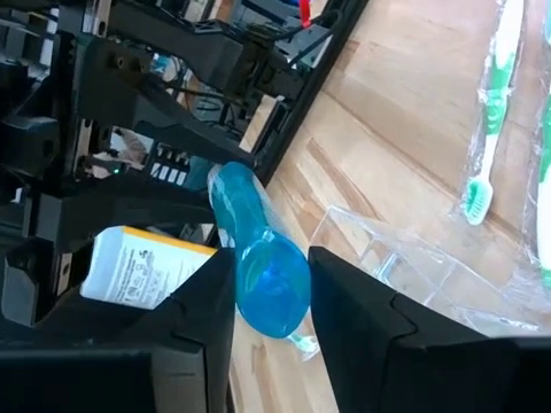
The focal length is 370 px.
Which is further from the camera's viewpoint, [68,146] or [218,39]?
[218,39]

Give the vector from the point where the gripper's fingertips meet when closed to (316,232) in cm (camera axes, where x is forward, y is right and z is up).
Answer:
(32.1, 4.5, -1.1)

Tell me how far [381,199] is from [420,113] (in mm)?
83

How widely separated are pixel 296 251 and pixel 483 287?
205 mm

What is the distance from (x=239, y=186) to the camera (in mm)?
139

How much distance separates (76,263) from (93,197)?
0.058m

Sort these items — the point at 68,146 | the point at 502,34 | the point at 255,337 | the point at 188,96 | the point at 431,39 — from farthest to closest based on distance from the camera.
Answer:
the point at 188,96, the point at 255,337, the point at 431,39, the point at 502,34, the point at 68,146

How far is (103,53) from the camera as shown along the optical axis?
0.137 m

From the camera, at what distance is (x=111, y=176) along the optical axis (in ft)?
0.582

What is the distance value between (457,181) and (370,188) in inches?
3.64

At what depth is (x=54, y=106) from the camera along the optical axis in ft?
0.476

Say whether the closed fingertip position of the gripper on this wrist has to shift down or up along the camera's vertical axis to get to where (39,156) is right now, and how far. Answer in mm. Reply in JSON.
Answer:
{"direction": "up", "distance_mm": 37}

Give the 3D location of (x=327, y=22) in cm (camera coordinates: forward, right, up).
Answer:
(49.8, 6.8, 24.3)

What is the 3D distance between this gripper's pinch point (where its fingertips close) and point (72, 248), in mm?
105

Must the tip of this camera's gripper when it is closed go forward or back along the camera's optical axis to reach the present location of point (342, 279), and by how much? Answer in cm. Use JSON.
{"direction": "back", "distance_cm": 2.3}

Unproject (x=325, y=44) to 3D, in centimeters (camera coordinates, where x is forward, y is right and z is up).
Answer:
(48.7, 6.3, 20.9)

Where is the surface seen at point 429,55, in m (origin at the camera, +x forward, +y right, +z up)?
(0.355, 0.140, 0.138)

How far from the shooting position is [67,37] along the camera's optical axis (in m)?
0.141

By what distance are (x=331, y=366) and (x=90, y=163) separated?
5.64 inches

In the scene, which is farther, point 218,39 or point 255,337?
point 255,337

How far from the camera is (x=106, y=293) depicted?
0.468 meters

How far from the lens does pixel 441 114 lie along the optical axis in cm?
32.4

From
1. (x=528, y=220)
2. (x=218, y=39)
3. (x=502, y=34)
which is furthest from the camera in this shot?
(x=218, y=39)

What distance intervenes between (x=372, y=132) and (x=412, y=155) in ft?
0.224

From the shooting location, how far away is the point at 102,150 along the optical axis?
179 mm

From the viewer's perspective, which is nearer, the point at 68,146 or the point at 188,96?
the point at 68,146

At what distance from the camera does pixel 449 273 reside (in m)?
0.278
